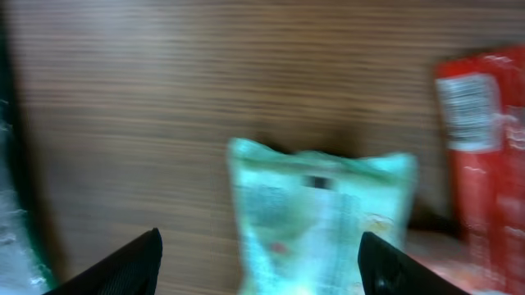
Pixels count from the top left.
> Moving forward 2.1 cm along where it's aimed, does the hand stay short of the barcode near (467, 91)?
yes
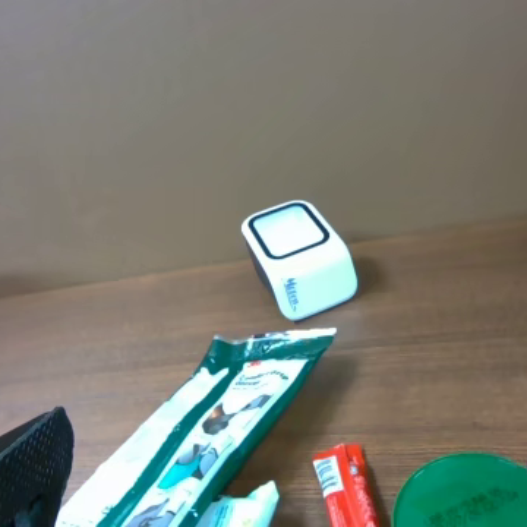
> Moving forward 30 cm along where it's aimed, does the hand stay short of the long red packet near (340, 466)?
no
